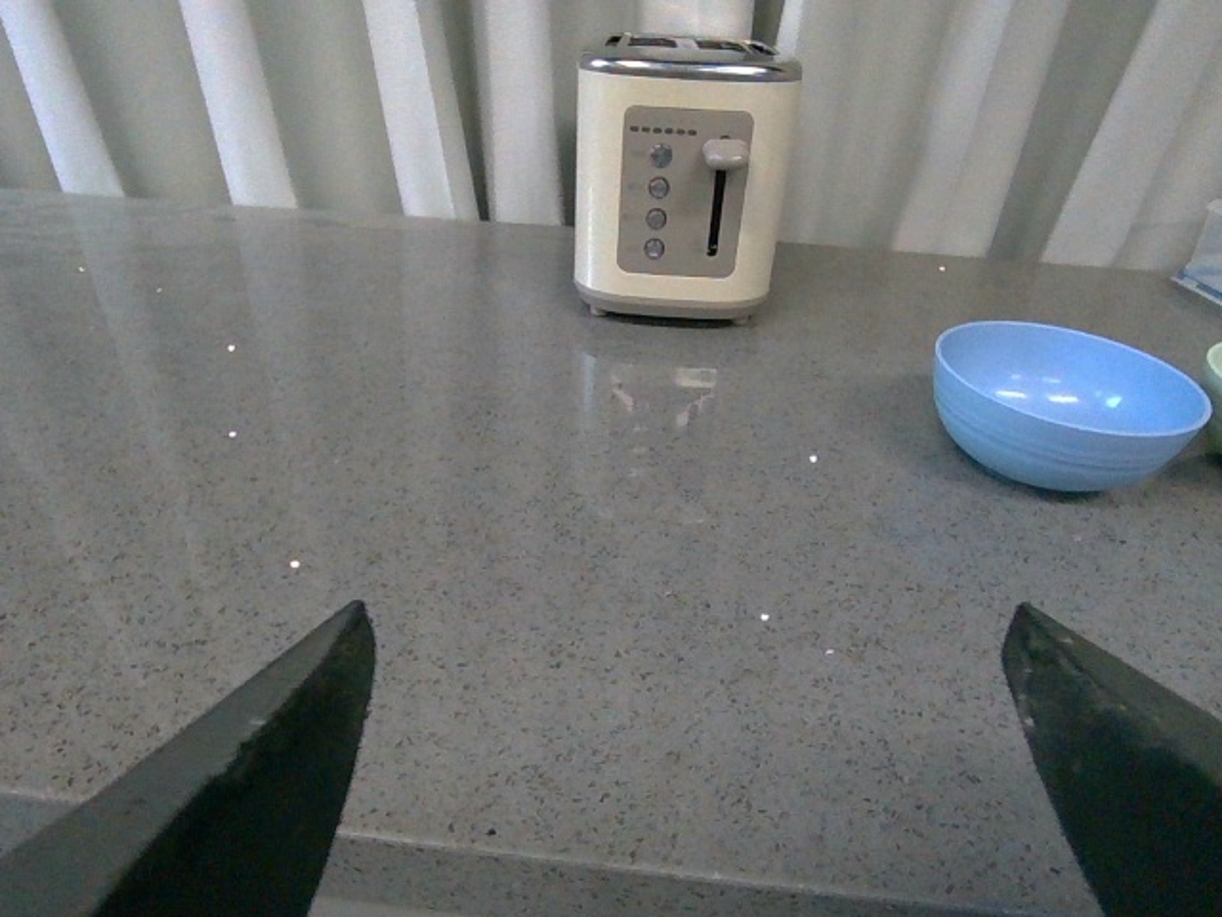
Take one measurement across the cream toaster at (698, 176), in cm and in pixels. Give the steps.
Physical size ≈ 14.5 cm
Edges: (577, 172), (783, 180)
Size in the image = √((783 - 577)² + (180 - 172)²) = 206 px
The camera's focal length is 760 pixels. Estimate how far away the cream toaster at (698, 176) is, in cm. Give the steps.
Depth = focal length · physical size / size in the image = 760 · 14.5 / 206 = 53.5 cm
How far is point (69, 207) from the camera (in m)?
0.86
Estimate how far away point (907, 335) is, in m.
0.60
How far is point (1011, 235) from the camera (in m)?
0.79
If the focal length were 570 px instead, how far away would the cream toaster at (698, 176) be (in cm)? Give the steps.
Depth = focal length · physical size / size in the image = 570 · 14.5 / 206 = 40.1 cm
